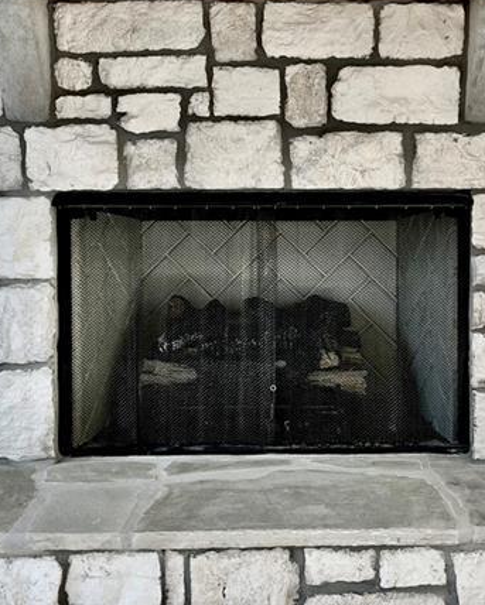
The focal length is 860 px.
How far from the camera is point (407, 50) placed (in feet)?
6.40

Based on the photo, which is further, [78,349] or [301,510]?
[78,349]

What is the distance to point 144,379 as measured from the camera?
215 centimetres

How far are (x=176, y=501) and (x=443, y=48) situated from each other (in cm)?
117

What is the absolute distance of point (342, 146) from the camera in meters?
1.98

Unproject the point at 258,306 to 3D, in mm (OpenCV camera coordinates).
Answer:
(39, 8, 2123)

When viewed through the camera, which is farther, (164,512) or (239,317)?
(239,317)

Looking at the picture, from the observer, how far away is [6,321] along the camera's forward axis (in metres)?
2.07

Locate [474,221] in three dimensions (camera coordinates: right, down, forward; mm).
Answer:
(546, -192, 2007)

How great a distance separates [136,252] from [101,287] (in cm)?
12

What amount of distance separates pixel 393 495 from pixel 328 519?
0.61ft

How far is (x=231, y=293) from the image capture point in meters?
2.12

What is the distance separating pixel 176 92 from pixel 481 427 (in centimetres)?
107

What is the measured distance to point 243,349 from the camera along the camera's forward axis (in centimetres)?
214

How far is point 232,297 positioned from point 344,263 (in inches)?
11.3

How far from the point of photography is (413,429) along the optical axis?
84.6 inches

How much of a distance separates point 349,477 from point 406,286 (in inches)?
19.3

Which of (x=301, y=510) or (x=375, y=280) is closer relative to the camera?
(x=301, y=510)

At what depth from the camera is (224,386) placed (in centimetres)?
215

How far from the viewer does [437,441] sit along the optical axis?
214 cm

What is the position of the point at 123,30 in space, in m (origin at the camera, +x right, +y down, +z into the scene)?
(-0.27, -0.63, 1.96)
